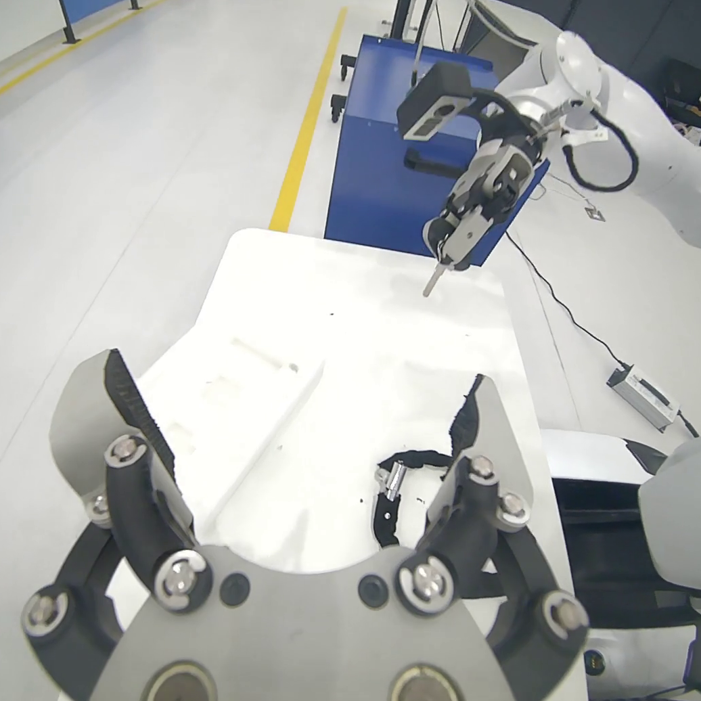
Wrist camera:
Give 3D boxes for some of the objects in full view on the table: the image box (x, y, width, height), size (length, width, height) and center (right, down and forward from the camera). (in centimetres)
black curved plastic part: [378, 449, 75, 23]; [10.4, 2.3, 1.5]; [9.1, 16.0, 47.6] cm

